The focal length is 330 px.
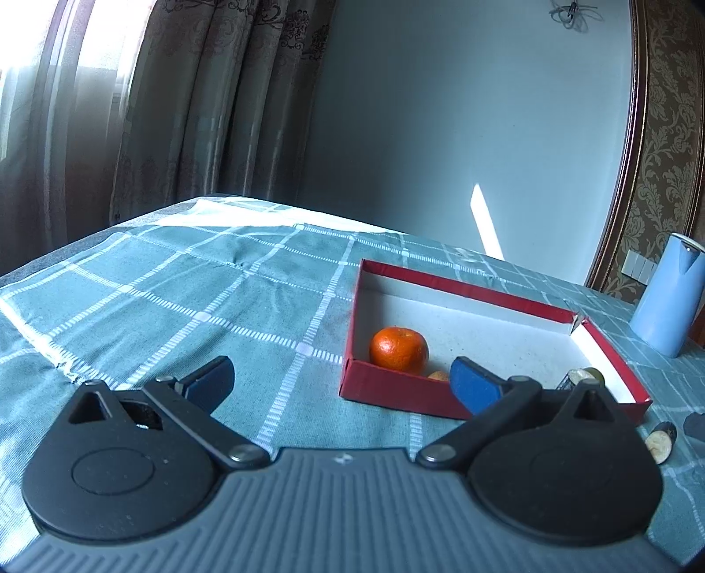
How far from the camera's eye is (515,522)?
0.037m

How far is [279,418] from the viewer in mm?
181

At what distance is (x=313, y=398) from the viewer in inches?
7.99

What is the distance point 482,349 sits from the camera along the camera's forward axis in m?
0.299

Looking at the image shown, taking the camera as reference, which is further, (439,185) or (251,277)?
(439,185)

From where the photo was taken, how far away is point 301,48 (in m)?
1.002

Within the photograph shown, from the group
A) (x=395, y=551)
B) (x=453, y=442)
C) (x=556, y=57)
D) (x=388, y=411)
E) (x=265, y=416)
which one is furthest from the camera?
(x=556, y=57)

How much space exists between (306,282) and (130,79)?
65.0cm

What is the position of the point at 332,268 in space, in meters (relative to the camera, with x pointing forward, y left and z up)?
(0.415, 0.014, 0.014)

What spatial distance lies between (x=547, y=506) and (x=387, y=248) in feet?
1.698

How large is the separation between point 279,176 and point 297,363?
1152 mm

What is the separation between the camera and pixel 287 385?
20.9 cm

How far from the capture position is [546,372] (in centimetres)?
28.0

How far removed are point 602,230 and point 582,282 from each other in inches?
8.02

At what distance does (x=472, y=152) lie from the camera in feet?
3.492

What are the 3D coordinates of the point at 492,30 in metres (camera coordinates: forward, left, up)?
(0.887, -0.572, 0.952)

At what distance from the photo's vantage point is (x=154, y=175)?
29.40 inches

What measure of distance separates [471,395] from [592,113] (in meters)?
1.290

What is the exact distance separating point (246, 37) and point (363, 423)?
40.66 inches

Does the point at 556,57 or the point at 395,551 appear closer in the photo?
the point at 395,551

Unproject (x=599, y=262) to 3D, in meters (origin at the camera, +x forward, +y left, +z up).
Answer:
(0.875, -0.883, 0.059)

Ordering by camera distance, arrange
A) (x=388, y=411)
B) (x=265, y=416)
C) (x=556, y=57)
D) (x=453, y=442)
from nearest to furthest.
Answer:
(x=453, y=442), (x=265, y=416), (x=388, y=411), (x=556, y=57)

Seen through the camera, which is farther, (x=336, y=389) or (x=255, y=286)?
(x=255, y=286)
